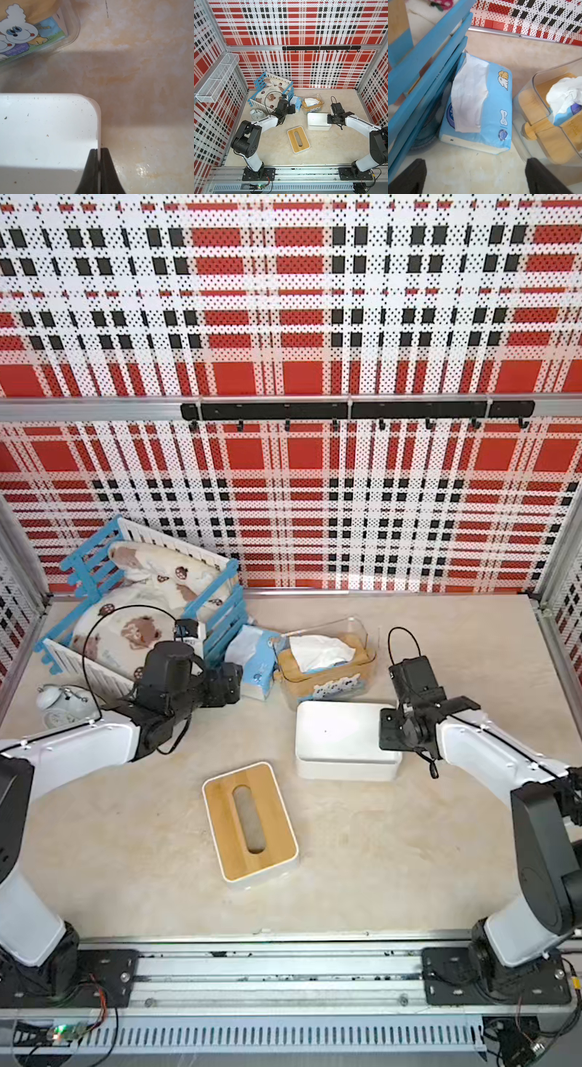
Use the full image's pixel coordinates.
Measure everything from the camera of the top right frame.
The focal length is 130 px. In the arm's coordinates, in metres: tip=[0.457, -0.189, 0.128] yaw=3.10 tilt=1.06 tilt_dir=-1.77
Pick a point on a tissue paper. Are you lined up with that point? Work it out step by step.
Tissue paper: pixel (487, 109)
Where the gripper would land if lowered straight down: (454, 174)
Offset right in the image ~ 0.033 m
Offset up in the image ~ 0.072 m
Image right, in the arm's axes = (cos(yaw), sin(yaw)) = (cos(3.10), sin(3.10)) = (-0.999, 0.042)
Image up, in the arm's axes = (-sin(yaw), cos(yaw)) = (-0.042, -0.999)
Move = offset right * image right + offset up * image up = 0.033 * (-0.999, 0.042) + 0.072 * (-0.042, -0.999) = (-0.036, -0.071) m
New position = tip + move = (0.457, -0.189) + (-0.036, -0.071) = (0.421, -0.260) m
Distance to move = sqrt((-0.036)**2 + (-0.071)**2) = 0.080 m
Lined up (within 0.02 m)? 0.080 >= 0.02, so no
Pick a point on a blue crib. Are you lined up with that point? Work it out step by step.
Blue crib: pixel (428, 50)
Where the gripper would land if lowered straight down: (454, 174)
Offset right in the image ~ -0.046 m
Offset up in the image ~ 0.080 m
Image right, in the arm's axes = (cos(yaw), sin(yaw)) = (cos(3.10), sin(3.10)) = (-0.999, 0.042)
Image up, in the arm's axes = (-sin(yaw), cos(yaw)) = (-0.042, -0.999)
Move = offset right * image right + offset up * image up = -0.046 * (-0.999, 0.042) + 0.080 * (-0.042, -0.999) = (0.043, -0.082) m
New position = tip + move = (0.457, -0.189) + (0.043, -0.082) = (0.500, -0.271) m
Distance to move = sqrt(0.043**2 + (-0.082)**2) = 0.093 m
Lined up (within 0.02 m)? 0.093 >= 0.02, so no
